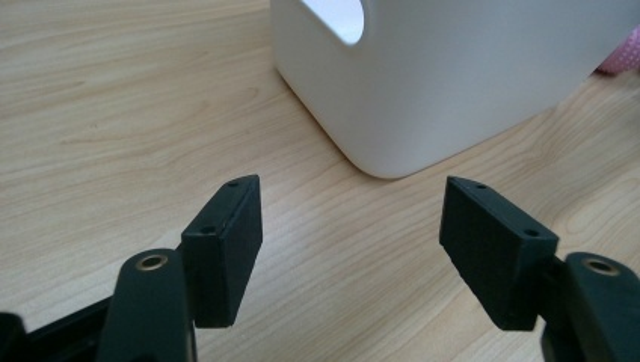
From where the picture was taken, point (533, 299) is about 7.1 cm away.
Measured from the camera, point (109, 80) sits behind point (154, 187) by 4.8 cm.
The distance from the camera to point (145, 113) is 23.8 cm.
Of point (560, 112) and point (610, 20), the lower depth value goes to point (610, 20).
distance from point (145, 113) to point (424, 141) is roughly 19.7 cm
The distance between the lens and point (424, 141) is 20.6 cm.
